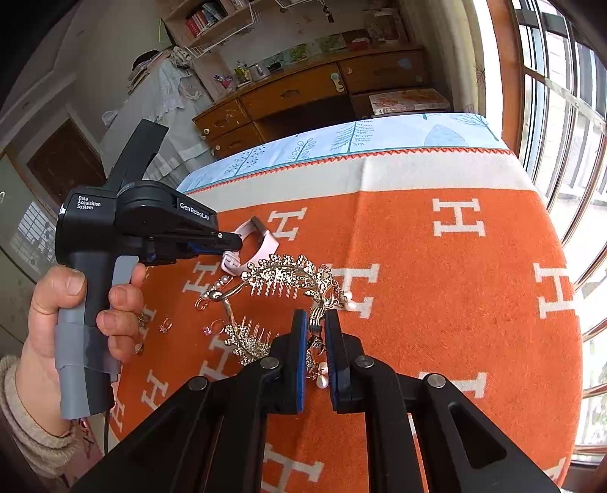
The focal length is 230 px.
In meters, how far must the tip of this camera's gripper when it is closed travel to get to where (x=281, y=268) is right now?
0.041

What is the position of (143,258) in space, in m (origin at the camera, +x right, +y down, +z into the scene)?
(-0.127, -0.002, 0.139)

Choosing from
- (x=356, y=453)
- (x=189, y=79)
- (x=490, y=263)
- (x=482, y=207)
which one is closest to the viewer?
(x=356, y=453)

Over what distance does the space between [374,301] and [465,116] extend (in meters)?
0.336

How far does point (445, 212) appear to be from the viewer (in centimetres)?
17.7

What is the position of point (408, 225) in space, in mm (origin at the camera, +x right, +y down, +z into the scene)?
(80, -30, 185)

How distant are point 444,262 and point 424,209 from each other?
0.058 metres

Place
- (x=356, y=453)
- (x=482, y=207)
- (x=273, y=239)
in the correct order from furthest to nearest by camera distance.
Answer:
(x=273, y=239)
(x=482, y=207)
(x=356, y=453)

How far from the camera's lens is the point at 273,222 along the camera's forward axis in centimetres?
25.4

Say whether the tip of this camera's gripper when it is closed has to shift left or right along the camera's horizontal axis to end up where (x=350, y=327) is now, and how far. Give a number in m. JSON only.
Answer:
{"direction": "right", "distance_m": 0.024}

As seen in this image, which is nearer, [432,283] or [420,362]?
[420,362]

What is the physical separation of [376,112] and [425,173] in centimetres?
49.8

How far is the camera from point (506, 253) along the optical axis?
135mm

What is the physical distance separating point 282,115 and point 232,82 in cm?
54.2

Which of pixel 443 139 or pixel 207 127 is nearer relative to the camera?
pixel 443 139

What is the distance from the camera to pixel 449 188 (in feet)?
0.622

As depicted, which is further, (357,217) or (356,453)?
(357,217)

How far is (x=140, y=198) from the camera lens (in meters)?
0.103

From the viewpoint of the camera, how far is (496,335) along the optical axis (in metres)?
0.110

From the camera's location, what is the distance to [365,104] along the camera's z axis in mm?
788

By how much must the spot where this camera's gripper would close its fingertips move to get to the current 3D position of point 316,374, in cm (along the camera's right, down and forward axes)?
(0.1, 4.0, 1.4)

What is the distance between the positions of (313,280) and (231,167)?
14.79 inches

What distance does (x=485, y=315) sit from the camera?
12.1cm

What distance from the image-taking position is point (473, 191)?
176 mm

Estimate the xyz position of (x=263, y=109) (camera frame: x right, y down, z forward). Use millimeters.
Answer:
(-241, -719, 919)

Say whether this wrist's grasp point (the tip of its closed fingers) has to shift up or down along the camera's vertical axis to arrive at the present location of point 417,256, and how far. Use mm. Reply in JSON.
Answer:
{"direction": "up", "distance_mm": 40}

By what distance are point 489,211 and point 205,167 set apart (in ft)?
1.865
